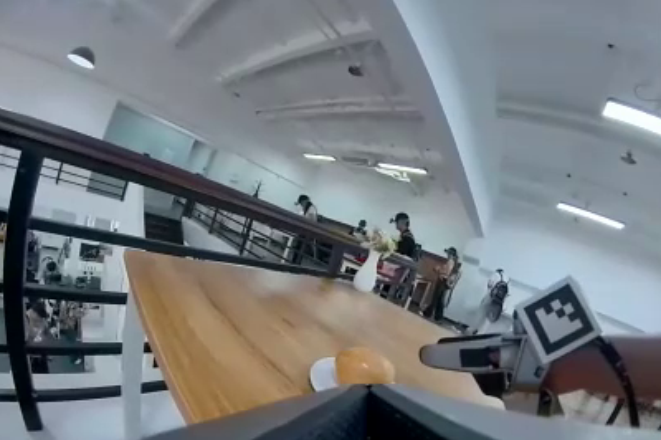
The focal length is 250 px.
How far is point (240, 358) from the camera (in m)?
0.321
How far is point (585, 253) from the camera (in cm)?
403.2
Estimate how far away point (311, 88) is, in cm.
430.5
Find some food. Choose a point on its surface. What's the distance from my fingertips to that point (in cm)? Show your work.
Where the fingertips would meet: pixel (375, 370), depth ~ 11.0 cm
Food: pixel (359, 364), depth ~ 33.6 cm
Forward = object depth - fingertip depth = 33.6 - 11.0 = 22.6 cm
Right of the fingertips ~ -0.7 cm
Down from the fingertips ~ 10.1 cm
Straight-line distance = sqrt(forward**2 + right**2 + down**2) = sqrt(22.6**2 + (-0.7)**2 + 10.1**2) = 24.8 cm
